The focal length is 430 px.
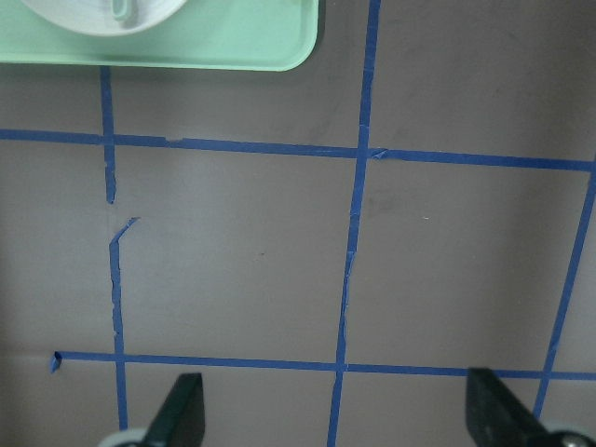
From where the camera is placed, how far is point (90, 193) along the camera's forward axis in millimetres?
423

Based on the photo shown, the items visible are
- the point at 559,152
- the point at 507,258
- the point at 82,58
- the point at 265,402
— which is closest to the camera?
the point at 82,58

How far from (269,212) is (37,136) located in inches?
9.08

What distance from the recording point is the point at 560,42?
0.394m

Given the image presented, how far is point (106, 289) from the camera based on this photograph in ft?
1.477

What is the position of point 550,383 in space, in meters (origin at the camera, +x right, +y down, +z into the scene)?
(0.288, 0.181, 0.492)

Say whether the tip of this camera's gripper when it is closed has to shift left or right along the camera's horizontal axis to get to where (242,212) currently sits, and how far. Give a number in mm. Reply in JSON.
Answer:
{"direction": "left", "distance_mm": 69}

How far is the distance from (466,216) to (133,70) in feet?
1.145

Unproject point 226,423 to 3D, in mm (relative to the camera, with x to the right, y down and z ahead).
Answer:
(-83, 229, 498)

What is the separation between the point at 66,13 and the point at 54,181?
0.153m

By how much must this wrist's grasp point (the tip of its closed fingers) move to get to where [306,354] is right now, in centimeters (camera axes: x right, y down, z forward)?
(-0.4, 8.5, 31.5)

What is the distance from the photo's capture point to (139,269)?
17.53 inches

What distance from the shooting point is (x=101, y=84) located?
0.396 m

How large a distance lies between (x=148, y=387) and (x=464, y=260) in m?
0.371

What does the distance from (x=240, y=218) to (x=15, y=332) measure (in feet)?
0.908

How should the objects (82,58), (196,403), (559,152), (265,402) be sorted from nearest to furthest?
1. (196,403)
2. (82,58)
3. (559,152)
4. (265,402)

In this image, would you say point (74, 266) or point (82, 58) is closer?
point (82, 58)

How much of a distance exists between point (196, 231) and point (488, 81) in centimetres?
31.4

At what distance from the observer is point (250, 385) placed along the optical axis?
0.484 m

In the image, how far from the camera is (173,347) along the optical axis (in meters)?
0.470

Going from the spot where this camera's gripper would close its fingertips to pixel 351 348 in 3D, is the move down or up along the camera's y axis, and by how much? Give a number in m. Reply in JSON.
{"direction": "down", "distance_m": 0.078}

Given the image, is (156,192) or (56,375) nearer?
(156,192)

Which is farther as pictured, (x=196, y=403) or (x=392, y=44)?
(x=392, y=44)

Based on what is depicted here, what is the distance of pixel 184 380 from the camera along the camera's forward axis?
14.0 centimetres

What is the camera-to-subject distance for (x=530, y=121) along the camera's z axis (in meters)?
0.413

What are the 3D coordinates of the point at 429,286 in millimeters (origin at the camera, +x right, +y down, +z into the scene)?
(138, 65, 457)

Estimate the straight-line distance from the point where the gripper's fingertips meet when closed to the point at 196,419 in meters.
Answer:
0.050
